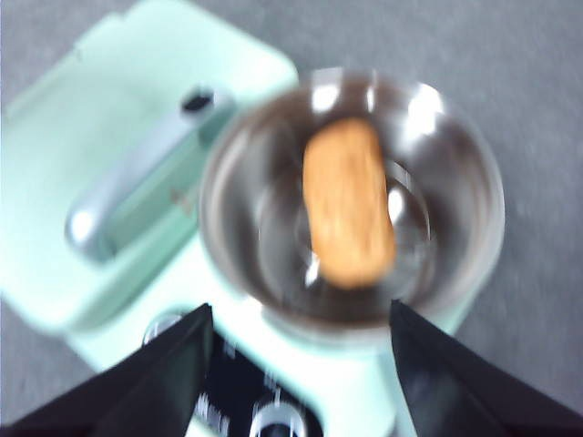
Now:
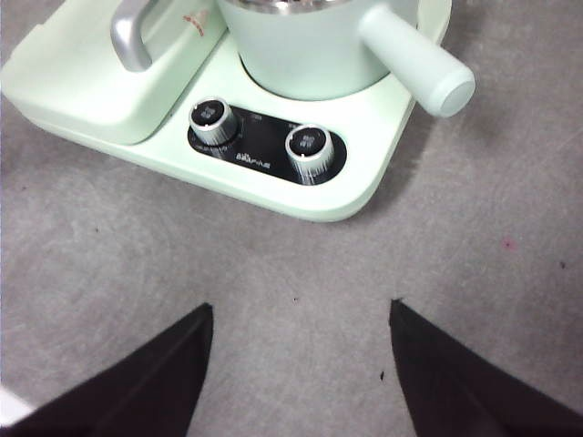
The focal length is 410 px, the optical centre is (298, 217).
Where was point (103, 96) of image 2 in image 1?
[44, 284]
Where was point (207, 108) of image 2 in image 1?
hidden
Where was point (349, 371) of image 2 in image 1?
out of view
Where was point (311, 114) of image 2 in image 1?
[295, 371]
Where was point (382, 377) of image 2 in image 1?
out of view
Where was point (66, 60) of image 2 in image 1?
[14, 203]
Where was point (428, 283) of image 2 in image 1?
out of view
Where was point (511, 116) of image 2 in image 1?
hidden
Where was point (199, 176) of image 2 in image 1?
hidden
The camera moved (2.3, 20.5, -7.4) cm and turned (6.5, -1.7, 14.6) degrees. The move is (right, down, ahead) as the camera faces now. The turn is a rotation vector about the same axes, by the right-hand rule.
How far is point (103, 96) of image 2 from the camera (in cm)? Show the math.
In image 1: (44, 284)
Lens distortion: small
Without the rotation = (44, 284) rotated by (-6.5, 1.7, -14.6) degrees = (83, 393)
Parallax in y = 393 - 96 = 297 px
Pixels from centre = 393 - 217 = 176 px
Depth = (focal length * move down - pixels from centre * move ahead) / parallax = (410 * 20.5 - 176 * (-7.4)) / 297 = (8405 - (-1302.4)) / 297 = 9707.4 / 297 = 32.7 cm
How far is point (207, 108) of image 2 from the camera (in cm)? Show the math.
In image 1: hidden, so can't triangulate
Depth by eye: about 31.7 cm
